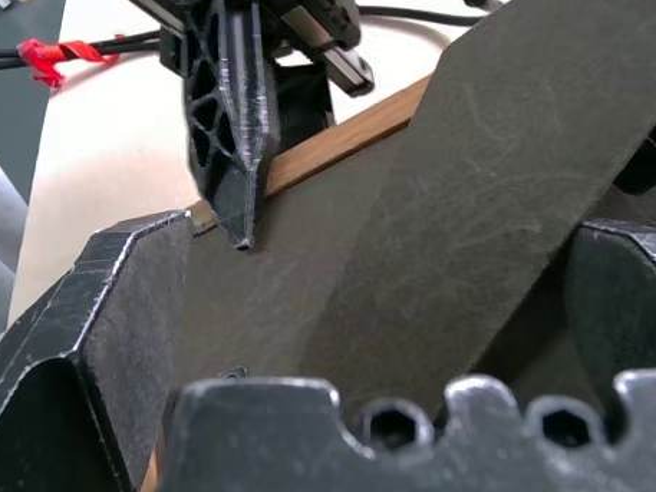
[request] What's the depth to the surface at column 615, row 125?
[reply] It's about 10.1 cm away.
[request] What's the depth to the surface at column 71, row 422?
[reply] It's about 6.3 cm away.
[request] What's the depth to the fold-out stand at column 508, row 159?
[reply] It's about 11.3 cm away.
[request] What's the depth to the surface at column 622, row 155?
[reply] It's about 9.9 cm away.
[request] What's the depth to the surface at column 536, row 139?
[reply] It's about 11.0 cm away.
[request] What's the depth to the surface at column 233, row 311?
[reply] It's about 15.8 cm away.
